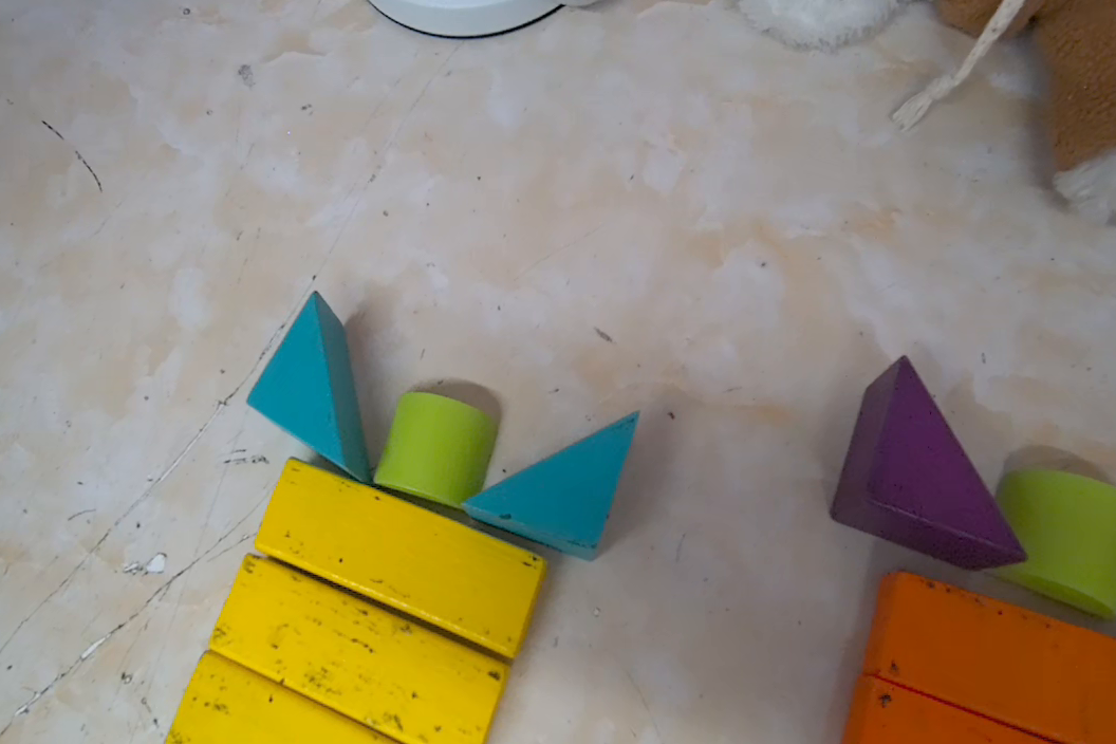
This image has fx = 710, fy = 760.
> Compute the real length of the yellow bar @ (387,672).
88 millimetres
